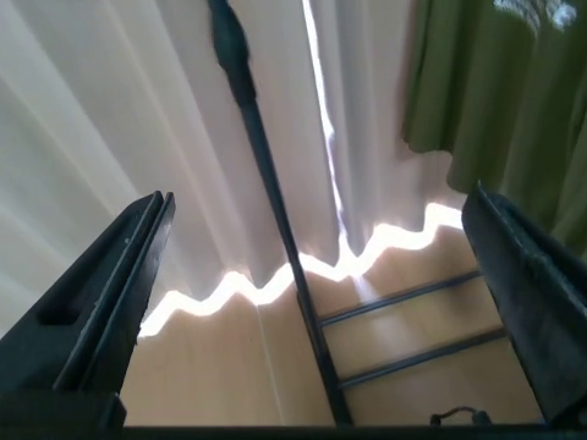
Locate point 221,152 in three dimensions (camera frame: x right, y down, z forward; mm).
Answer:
(-128, -121, 705)

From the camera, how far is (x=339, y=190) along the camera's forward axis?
82.7cm

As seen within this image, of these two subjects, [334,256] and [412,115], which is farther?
[334,256]

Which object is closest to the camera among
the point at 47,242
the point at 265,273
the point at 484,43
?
the point at 484,43

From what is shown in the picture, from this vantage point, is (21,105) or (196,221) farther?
(196,221)

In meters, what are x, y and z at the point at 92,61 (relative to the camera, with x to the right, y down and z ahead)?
(-0.274, -0.216, 0.534)

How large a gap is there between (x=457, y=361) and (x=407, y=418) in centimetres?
17.7

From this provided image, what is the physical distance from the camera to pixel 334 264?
102.5cm

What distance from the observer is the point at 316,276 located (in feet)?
3.481

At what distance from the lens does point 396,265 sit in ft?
3.586

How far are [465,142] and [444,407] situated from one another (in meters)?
0.598

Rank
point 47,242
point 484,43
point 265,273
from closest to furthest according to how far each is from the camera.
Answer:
point 484,43 < point 47,242 < point 265,273

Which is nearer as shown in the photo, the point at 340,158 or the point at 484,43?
the point at 484,43

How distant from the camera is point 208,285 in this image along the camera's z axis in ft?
3.451

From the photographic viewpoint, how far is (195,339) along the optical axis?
1060mm

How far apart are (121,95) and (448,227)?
88.9 cm

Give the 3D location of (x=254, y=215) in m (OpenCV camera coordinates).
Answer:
(-0.083, -0.010, 0.852)

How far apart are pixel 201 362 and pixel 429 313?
593mm

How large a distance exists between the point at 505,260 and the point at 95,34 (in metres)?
0.558

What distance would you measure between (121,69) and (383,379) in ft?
2.702

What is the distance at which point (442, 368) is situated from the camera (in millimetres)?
918

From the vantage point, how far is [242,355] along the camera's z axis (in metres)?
1.008

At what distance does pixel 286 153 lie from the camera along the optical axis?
0.728 metres
